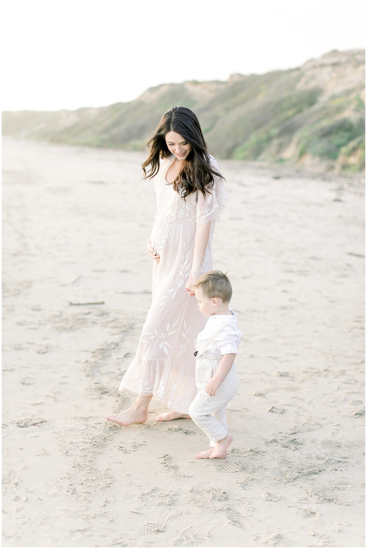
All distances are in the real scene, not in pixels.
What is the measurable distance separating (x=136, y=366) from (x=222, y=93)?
4072 centimetres

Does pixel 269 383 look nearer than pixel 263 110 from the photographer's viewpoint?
Yes

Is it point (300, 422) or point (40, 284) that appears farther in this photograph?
point (40, 284)

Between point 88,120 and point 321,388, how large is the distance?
59.9 m

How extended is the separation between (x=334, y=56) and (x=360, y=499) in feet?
106

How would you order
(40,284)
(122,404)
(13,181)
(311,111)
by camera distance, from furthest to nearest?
(311,111), (13,181), (40,284), (122,404)

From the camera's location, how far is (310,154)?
2075 centimetres

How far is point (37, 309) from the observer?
5090 millimetres

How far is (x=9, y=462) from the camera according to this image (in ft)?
8.77

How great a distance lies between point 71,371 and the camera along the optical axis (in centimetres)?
384

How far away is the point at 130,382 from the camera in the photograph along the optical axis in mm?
3176

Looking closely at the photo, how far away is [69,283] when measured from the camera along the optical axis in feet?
19.6

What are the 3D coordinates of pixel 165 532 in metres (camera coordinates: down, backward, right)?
(1.14, -2.22, -0.08)

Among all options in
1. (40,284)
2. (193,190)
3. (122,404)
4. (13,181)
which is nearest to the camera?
(193,190)

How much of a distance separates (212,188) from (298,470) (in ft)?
5.41

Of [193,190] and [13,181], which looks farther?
[13,181]

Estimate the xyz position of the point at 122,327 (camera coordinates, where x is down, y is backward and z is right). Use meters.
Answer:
(0.50, -4.77, -0.57)

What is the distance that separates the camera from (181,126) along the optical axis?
9.02 ft

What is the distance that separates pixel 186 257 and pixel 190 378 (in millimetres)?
759

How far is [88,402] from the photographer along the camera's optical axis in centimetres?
340

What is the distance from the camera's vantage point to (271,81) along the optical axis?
3806 centimetres

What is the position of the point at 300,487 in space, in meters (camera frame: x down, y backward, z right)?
(1.11, -2.64, 0.61)

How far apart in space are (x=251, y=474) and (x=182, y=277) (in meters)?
1.17
